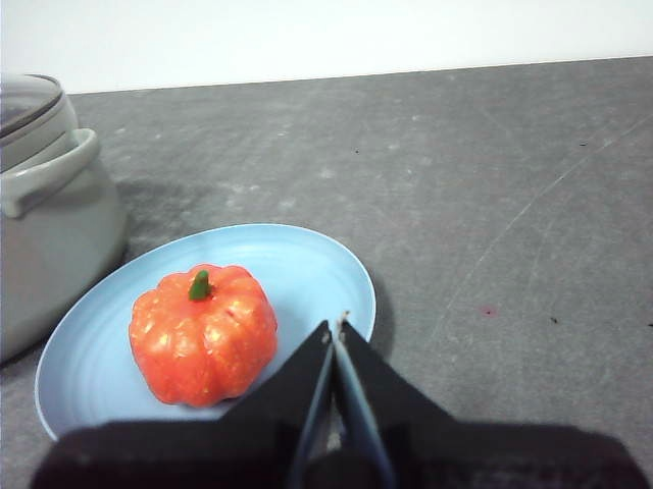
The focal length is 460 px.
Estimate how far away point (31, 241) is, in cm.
27.5
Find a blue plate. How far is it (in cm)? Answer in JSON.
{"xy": [297, 265], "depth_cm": 34.0}
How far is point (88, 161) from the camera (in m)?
0.276
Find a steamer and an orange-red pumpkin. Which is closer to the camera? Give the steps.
Steamer: pixel (46, 246), depth ≈ 28.3 cm
Orange-red pumpkin: pixel (202, 334), depth ≈ 22.7 cm
Depths: 22.7 < 28.3
Closer: orange-red pumpkin
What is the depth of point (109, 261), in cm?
33.8
